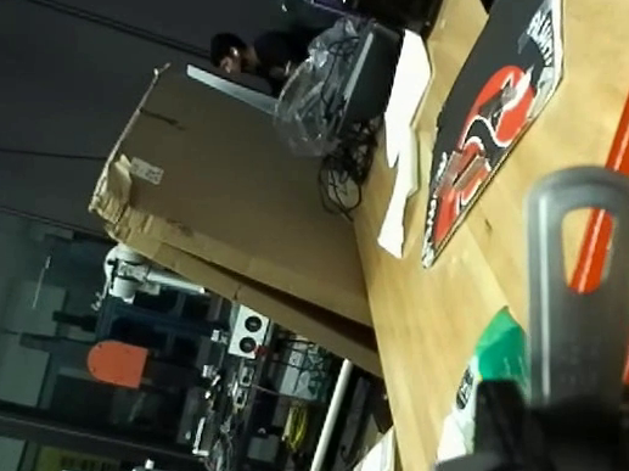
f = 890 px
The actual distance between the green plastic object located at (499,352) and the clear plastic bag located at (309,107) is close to 101.7 cm.
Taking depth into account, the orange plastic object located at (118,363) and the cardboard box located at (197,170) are 388.6 cm apart.
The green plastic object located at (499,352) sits 59.2 cm from the camera.
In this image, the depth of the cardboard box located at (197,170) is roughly 124.5 cm.
